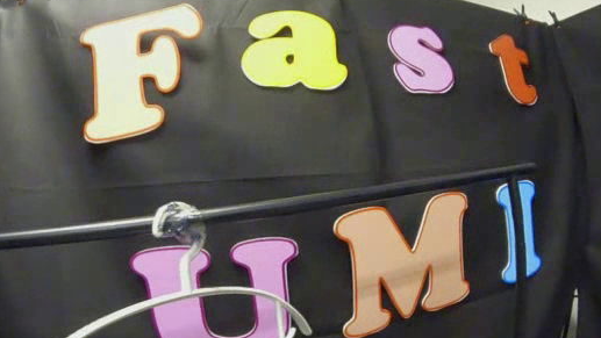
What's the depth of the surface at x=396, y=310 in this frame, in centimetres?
68.2
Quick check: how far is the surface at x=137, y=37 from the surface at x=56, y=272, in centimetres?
57.2
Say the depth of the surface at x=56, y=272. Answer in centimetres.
54.9
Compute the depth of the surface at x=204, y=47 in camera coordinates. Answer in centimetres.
74.7
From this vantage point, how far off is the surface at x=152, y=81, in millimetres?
697
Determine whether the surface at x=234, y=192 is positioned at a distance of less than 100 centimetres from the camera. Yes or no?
yes
